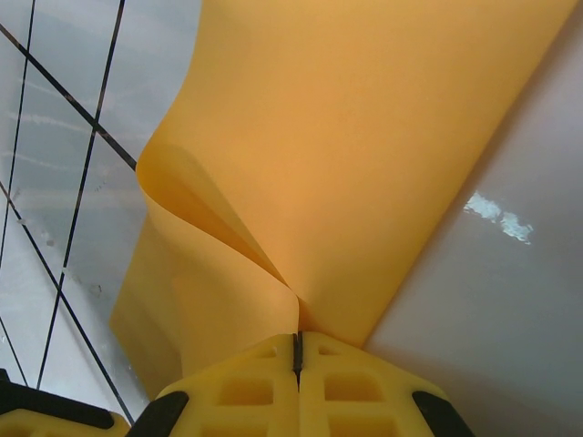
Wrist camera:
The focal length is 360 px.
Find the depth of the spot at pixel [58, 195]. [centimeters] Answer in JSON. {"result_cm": 19.5}
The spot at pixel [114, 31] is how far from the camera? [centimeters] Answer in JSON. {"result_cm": 14.9}
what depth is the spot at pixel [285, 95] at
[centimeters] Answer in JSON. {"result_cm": 9.6}
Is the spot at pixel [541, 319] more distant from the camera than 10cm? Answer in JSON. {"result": false}
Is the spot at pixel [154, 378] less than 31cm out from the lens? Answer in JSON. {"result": true}
